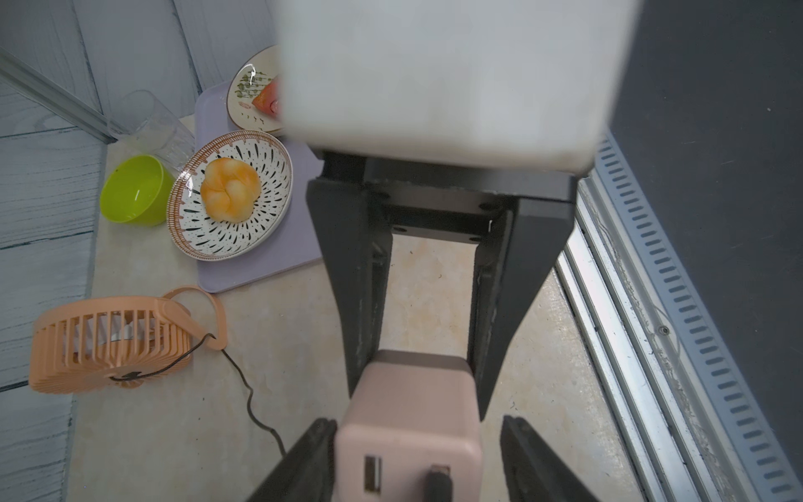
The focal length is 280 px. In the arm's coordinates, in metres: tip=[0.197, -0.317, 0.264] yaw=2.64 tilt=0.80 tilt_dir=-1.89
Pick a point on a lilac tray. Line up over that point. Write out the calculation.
Lilac tray: at (288, 249)
Spot straight below the gripper: (410, 423)
Offset right in the picture: about -0.224 m
Offset up in the picture: about 0.162 m
Picture right, in the arm's axes = (cos(yaw), sin(yaw)) = (cos(2.64), sin(2.64)) = (-0.877, 0.481)
Picture up, in the arm's axes = (-sin(yaw), cos(yaw)) = (-0.481, -0.877)
Move = offset right * picture right + offset up * picture up = -0.224 * (-0.877, 0.481) + 0.162 * (-0.481, -0.877) = (0.119, -0.250) m
New position = tip + move = (0.197, -0.317) + (0.119, -0.250) = (0.316, -0.567) m
Distance to move = sqrt(0.119^2 + (-0.250)^2) = 0.277 m
Lined up to begin with (within 0.02 m)? 0.277 >= 0.02, so no
